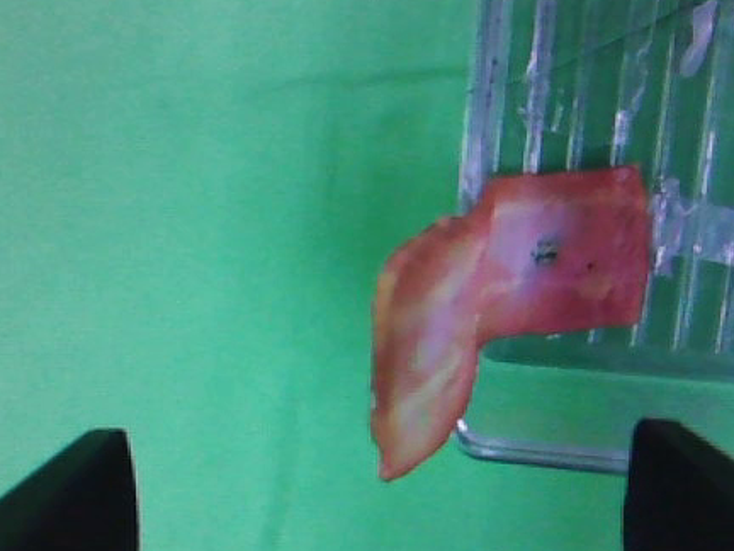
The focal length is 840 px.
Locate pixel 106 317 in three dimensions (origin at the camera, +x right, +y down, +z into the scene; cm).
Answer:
(-7.5, 1.2, 24.4)

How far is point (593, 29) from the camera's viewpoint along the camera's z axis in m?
0.212

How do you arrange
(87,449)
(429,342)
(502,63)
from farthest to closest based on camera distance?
(502,63)
(429,342)
(87,449)

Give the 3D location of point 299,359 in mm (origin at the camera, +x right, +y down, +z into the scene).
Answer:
(-19, 24, 239)

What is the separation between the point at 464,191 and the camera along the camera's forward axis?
224 millimetres

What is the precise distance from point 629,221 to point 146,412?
5.76 inches

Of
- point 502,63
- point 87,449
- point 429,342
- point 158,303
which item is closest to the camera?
point 87,449

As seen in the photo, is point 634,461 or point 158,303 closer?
point 634,461

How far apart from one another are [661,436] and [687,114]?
12.7cm

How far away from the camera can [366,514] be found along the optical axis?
0.246 meters

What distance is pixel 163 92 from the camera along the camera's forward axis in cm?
23.0

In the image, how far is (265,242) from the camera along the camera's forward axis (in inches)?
9.21

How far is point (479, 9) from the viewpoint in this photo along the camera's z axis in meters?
0.216

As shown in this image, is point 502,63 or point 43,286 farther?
point 43,286

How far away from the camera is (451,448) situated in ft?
0.785

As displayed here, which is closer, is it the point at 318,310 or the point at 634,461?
the point at 634,461

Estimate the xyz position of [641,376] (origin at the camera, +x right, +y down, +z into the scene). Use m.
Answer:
(0.075, 0.027, 0.228)

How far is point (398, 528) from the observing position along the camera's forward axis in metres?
0.246

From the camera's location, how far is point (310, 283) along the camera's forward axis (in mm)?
235

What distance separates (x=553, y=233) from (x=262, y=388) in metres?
0.093

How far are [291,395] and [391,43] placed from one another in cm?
10.2

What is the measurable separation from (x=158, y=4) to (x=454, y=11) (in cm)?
7.9
